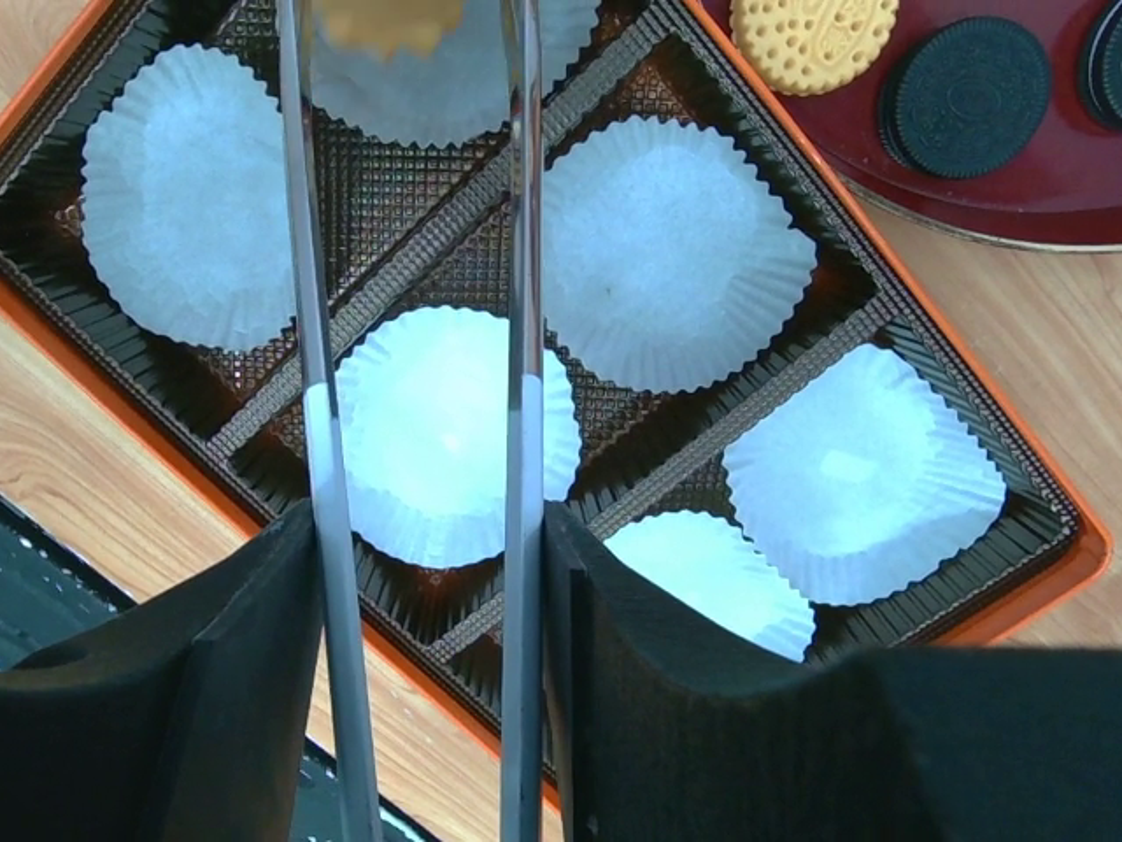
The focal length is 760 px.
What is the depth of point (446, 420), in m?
0.275
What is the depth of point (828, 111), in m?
0.236
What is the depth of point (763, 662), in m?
0.071
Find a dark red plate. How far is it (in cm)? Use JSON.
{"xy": [1101, 188], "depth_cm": 23.9}
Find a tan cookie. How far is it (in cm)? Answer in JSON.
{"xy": [807, 42], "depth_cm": 22.5}
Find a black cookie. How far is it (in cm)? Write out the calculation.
Location: (968, 92)
Endpoints: (921, 44), (1014, 156)
Span in pixels = √((1014 − 921)² + (156 − 44)²) = 146 px
Real span ≈ 4.5 cm
Depth = focal length × real span ÷ span in pixels = 760 × 4.5 ÷ 146 = 23.4 cm
